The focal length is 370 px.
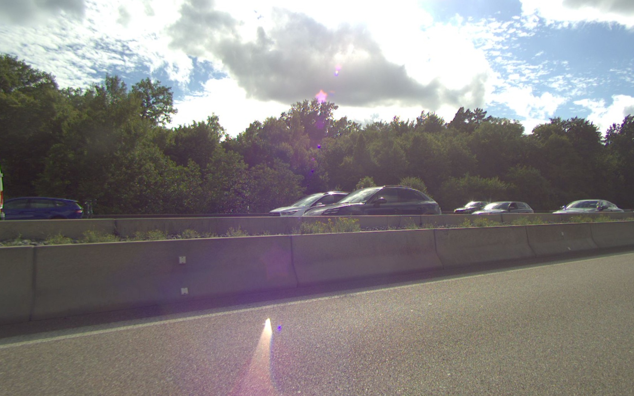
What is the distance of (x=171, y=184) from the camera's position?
3260cm

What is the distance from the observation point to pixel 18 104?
36.0 meters

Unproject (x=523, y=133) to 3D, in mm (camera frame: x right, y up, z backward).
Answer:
(43647, 13228, -80894)

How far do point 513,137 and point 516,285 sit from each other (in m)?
82.0

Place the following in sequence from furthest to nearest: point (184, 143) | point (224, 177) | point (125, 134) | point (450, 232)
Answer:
point (184, 143) > point (224, 177) > point (125, 134) > point (450, 232)

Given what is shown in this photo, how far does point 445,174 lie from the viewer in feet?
203

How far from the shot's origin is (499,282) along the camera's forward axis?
669 centimetres

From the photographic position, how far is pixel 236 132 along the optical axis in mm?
50153

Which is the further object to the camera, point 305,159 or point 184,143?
point 305,159

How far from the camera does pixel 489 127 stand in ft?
253

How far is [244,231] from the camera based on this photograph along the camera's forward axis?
6.50 m

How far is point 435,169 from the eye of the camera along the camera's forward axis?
6527cm

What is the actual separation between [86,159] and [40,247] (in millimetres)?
29950

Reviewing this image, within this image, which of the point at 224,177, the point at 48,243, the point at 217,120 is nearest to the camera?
the point at 48,243

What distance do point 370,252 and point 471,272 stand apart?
2042 millimetres

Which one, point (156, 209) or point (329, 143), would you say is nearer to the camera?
point (156, 209)

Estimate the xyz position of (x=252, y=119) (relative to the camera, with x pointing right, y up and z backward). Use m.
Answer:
(-9.93, 11.57, -56.89)

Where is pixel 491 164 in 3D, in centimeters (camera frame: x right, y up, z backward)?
(3328, 608, -7277)

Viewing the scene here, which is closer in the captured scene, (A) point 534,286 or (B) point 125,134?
(A) point 534,286

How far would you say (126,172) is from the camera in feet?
96.9

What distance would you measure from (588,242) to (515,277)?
6469 millimetres

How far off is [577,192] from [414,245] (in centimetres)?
7917

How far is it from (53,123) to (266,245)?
4257cm
